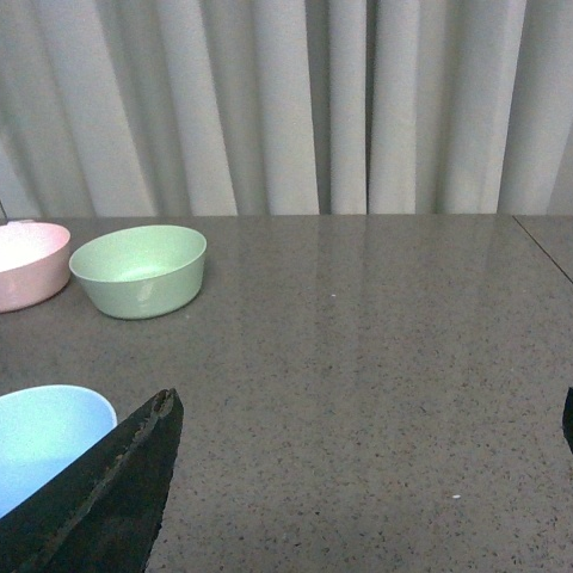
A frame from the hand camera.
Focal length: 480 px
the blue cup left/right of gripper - left
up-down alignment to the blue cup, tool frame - down 10.0 cm
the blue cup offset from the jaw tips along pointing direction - 7.3 cm
